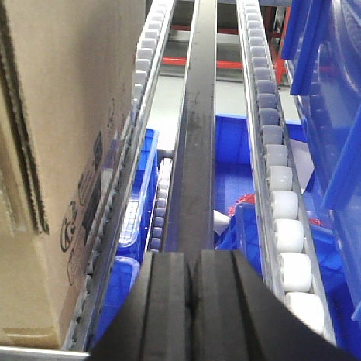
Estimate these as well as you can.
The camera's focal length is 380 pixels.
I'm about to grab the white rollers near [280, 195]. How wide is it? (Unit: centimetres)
~2.4 cm
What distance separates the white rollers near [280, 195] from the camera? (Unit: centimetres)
~37.3 cm
